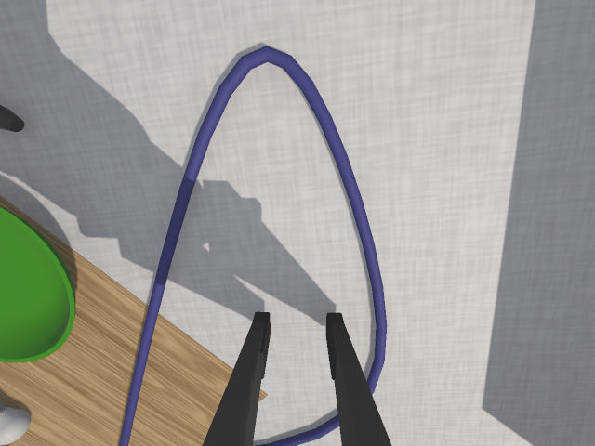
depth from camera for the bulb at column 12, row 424 19.6 centimetres
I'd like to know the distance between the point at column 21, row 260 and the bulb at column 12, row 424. 13.3 centimetres
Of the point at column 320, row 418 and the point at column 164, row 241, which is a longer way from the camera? the point at column 320, row 418
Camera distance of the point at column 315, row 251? 15.5 centimetres
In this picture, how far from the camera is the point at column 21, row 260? 16.3 centimetres
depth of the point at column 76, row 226 15.9 centimetres
